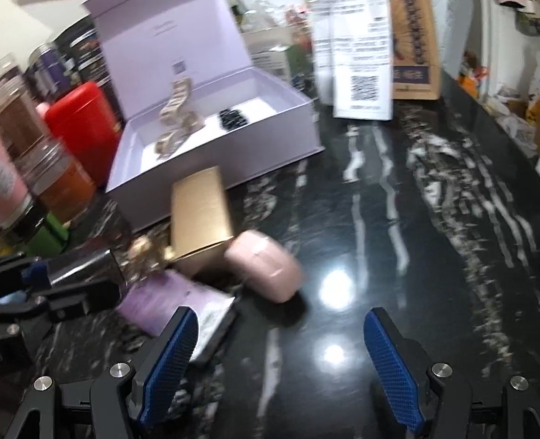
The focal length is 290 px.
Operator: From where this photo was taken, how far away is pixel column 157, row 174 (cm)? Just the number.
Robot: 26
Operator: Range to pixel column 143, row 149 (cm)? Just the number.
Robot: 44
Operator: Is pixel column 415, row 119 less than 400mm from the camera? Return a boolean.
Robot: true
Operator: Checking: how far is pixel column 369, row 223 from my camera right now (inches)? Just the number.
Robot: 9
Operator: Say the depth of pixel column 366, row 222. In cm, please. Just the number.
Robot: 22
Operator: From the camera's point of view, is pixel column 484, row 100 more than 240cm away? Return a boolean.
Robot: false
